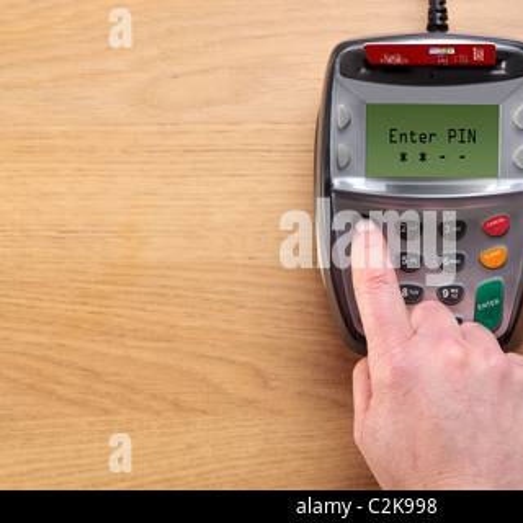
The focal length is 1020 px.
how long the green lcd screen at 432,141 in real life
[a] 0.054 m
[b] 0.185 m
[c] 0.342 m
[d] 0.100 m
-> a
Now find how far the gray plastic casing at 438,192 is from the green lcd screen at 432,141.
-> 0.021 m
